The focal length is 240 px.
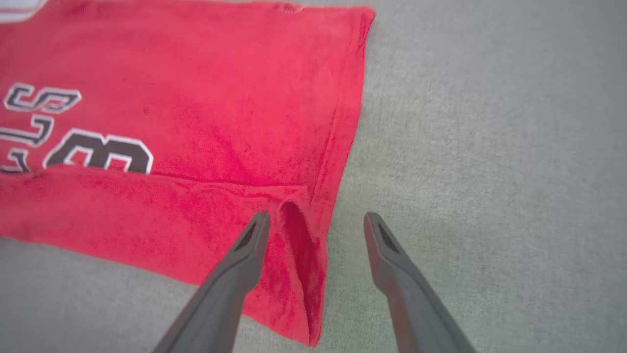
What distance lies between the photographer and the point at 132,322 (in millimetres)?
165

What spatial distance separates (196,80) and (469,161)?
20.9cm

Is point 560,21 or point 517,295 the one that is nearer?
point 517,295

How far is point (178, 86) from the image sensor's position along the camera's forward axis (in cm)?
18.0

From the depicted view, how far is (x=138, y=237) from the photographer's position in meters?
0.16

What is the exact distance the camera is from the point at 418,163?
0.17 metres

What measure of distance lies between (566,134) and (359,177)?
0.546 feet

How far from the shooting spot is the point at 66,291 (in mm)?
171

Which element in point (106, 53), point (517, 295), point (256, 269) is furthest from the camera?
point (106, 53)

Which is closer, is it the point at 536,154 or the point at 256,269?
the point at 256,269

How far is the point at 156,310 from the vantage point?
0.17 meters

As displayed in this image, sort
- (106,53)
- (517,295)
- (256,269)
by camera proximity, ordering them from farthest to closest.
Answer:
(106,53)
(517,295)
(256,269)

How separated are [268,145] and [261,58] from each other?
0.07m

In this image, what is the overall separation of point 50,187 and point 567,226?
1.205ft

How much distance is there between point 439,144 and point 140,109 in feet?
0.74

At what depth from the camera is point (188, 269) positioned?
0.15m

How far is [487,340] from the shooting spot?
14.8 centimetres

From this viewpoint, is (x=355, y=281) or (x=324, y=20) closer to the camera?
(x=355, y=281)

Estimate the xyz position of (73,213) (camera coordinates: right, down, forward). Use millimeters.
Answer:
(-167, 26, 162)

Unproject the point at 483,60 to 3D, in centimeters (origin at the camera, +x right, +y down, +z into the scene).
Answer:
(14.2, -9.7, 19.7)

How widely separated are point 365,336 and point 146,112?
221 mm

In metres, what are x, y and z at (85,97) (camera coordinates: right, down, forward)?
(-0.182, -0.062, 0.186)

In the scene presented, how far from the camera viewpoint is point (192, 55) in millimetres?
185
